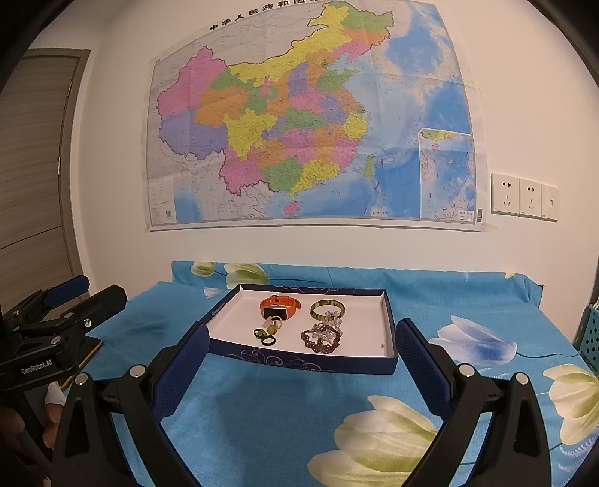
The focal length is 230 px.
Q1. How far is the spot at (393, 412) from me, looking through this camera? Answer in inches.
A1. Maybe 7.5 in.

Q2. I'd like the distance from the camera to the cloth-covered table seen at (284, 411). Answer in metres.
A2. Roughly 0.209 m from the viewpoint.

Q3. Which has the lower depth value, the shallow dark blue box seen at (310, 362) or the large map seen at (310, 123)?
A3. It looks like the shallow dark blue box is nearer.

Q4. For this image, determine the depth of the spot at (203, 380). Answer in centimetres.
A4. Estimated at 24.9 cm.

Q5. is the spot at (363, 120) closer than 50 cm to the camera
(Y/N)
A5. Y.

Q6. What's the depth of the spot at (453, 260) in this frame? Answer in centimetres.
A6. The spot at (453, 260) sits about 42.1 cm away.

